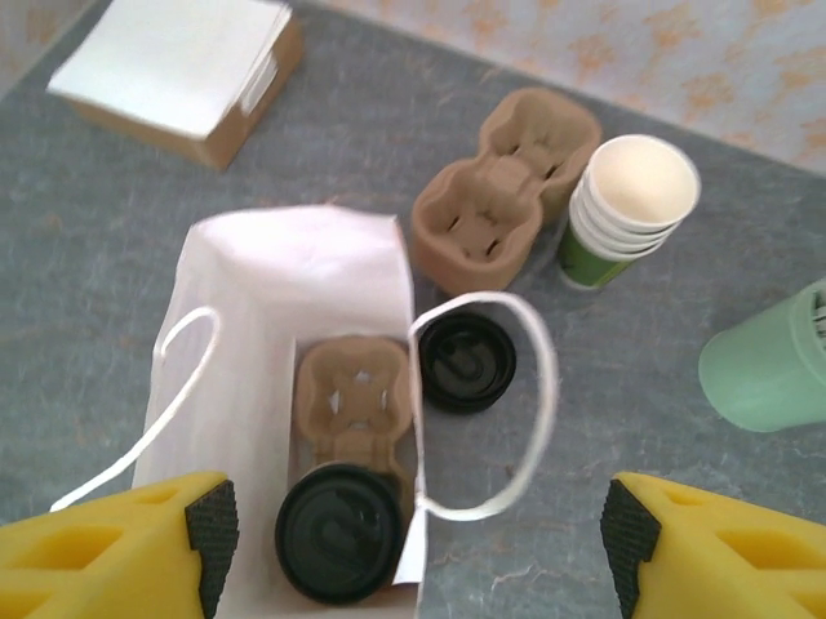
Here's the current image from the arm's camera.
Determine whether the pale green holder at (x=768, y=363) must be displaced right or left in the image frame to align with the gripper.
Left.

is the brown cardboard carrier at (x=351, y=388) left of the gripper?
Yes.

left or right: which way does the takeout coffee at (x=338, y=531) go to reach the pale green holder at (x=768, y=363)?
Right.

From the camera's point of view, does the takeout coffee at (x=338, y=531) need to move closer or farther to get to the brown cardboard carrier at (x=351, y=388)?
Farther.

In the displayed image, does the takeout coffee at (x=338, y=531) lie down or up relative to the brown cardboard carrier at (x=351, y=388)?
Down.

Image question: is the takeout coffee at (x=338, y=531) up or down from the pale green holder at (x=768, y=363)?
Down.

